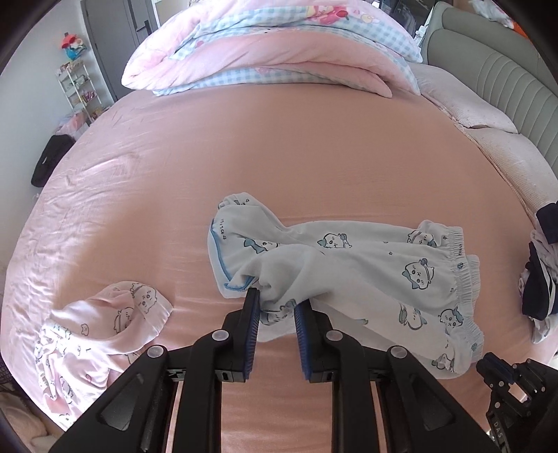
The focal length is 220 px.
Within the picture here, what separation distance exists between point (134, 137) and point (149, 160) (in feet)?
0.657

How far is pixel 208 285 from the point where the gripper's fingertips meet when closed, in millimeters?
139

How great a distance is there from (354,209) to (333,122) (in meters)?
0.250

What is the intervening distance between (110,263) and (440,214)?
0.539 metres

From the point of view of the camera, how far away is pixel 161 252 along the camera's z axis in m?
0.267

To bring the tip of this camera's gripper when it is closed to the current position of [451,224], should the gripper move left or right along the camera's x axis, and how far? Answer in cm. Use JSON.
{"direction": "right", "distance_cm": 28.2}

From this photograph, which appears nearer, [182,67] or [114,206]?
[114,206]

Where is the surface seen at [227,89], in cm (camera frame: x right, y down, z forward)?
(-16.6, -50.5, 57.2)

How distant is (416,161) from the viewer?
0.336 m

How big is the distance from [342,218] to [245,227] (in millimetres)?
132

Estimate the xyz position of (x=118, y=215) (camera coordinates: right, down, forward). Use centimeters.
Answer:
(-29.5, -4.4, 31.3)

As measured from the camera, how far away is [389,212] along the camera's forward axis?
276 millimetres

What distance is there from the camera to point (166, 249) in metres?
0.269

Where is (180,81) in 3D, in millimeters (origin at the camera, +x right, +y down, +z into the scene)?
(-311, -511, 493)

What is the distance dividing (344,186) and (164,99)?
77.8cm

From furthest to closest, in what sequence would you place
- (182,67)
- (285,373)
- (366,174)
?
(182,67), (366,174), (285,373)

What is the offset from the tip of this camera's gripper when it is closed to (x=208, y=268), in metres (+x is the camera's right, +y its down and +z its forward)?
(-0.085, 0.002, 0.121)

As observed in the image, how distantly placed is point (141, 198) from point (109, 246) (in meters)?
0.105

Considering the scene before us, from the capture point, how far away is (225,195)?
1.016 feet

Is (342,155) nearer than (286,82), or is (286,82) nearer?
(342,155)

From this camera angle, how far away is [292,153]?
35.3cm

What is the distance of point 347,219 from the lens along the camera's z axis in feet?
0.904

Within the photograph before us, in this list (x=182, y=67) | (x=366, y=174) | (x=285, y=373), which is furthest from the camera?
(x=182, y=67)

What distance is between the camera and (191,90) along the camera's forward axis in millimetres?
616

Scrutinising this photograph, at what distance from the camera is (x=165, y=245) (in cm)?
27.2

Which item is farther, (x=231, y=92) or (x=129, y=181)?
(x=231, y=92)

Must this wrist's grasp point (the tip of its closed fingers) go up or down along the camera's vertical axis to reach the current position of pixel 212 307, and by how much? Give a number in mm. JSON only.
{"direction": "down", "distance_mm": 44}
